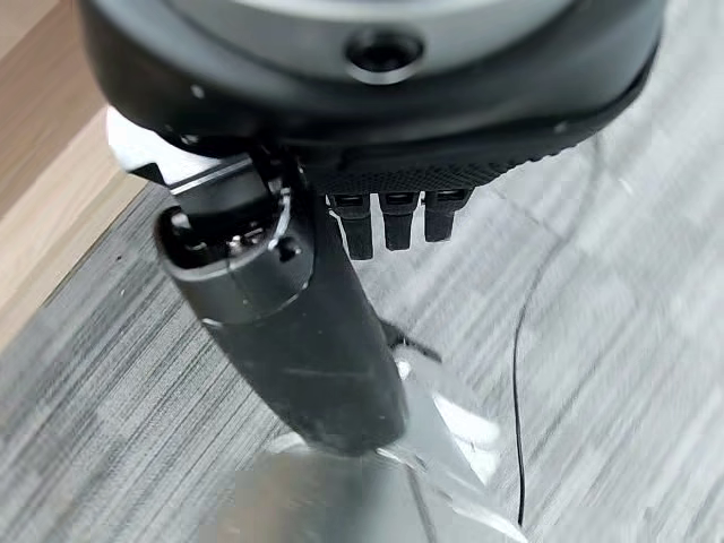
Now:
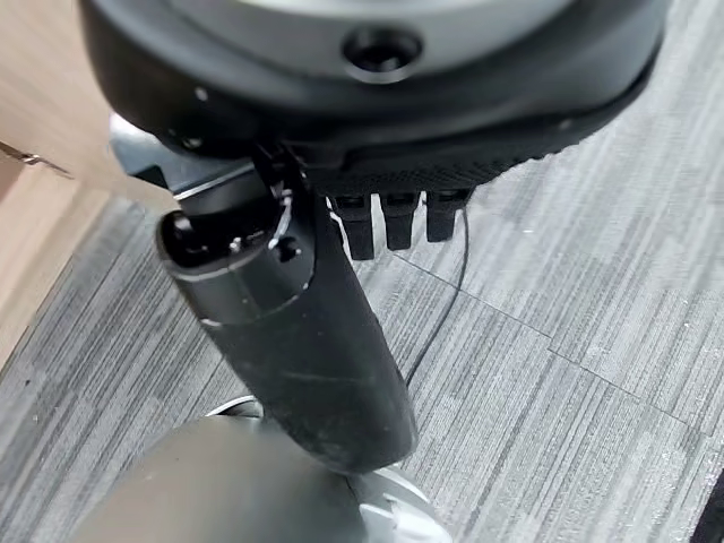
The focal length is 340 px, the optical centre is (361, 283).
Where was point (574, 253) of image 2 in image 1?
[666, 210]
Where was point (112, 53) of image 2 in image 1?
on the gripper
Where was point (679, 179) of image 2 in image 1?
out of view
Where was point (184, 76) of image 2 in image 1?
on the gripper
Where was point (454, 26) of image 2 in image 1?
on the gripper
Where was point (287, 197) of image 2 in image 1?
on the gripper
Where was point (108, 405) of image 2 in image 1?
hidden
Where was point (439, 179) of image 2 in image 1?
on the gripper
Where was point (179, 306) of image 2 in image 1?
hidden
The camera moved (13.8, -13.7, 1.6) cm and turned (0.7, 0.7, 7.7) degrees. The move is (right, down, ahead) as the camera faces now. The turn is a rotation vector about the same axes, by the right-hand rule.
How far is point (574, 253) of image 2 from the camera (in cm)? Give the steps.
Same point in image 1: (666, 210)
Lens distortion: small
Without the rotation = (666, 210) rotated by (-0.7, -0.7, -7.7) degrees = (646, 176)
Parallax in y = 176 − 253 = -77 px
Pixels from centre = 176 − 283 = -107 px
Depth = (focal length × move down − pixels from centre × move ahead) ÷ parallax = (340 × (-13.7) − (-107) × 1.6) ÷ (-77) = (-4658 − (-171.2)) ÷ (-77) = -4486.8 ÷ (-77) = 58.3 cm
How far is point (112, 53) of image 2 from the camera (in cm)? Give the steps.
Same point in image 1: it moves with the camera, so can't triangulate
Depth ≈ 4.7 cm
